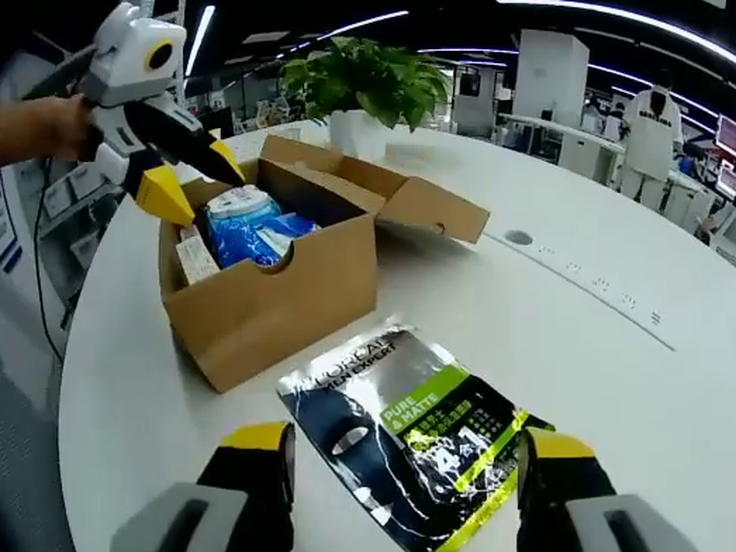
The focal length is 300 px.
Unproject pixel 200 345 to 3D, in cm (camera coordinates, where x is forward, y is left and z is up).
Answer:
(16.7, 11.0, -4.3)

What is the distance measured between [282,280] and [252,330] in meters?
0.040

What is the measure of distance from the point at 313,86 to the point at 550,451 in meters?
0.718

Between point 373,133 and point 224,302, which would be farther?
point 373,133

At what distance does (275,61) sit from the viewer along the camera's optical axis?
205.49 inches

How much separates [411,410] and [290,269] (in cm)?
12.1

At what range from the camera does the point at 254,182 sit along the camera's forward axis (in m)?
0.412

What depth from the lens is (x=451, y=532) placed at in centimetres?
11.2

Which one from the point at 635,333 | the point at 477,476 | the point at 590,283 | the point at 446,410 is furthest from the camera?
the point at 590,283

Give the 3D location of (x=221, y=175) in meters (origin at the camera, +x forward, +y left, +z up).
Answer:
(0.219, 0.125, 0.085)

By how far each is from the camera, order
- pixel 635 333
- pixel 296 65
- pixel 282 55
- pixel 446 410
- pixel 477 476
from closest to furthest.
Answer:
pixel 477 476 < pixel 446 410 < pixel 635 333 < pixel 296 65 < pixel 282 55

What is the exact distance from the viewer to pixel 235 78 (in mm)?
5065

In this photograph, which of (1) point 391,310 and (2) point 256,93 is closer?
(1) point 391,310

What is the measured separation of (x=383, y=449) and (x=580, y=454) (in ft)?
0.401

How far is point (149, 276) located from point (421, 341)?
36.6cm

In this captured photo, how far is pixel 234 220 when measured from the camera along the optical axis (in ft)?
0.990

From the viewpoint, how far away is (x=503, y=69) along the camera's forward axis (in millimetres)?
4346

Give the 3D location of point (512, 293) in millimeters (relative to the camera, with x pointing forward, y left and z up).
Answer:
(271, -144, -17)

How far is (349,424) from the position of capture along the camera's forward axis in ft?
0.574

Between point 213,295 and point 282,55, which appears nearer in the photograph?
point 213,295

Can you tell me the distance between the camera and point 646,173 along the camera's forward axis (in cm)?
149.0

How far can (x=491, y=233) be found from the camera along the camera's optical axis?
0.372 meters

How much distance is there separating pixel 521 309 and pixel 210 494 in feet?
0.903
